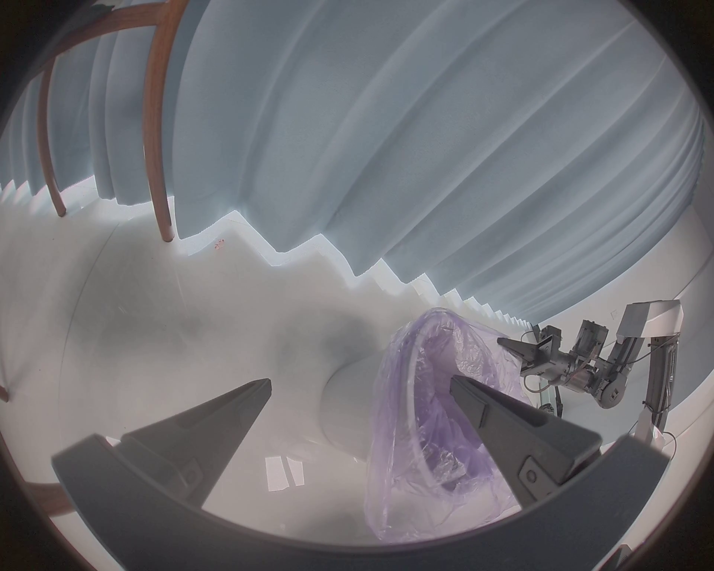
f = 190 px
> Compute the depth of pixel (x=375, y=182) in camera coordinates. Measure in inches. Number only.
14.3
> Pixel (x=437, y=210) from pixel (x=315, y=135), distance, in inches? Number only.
12.9
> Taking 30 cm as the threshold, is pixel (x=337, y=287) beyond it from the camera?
yes
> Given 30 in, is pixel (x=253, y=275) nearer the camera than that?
yes
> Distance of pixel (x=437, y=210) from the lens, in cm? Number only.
43.3
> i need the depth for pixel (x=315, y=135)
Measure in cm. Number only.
22.9
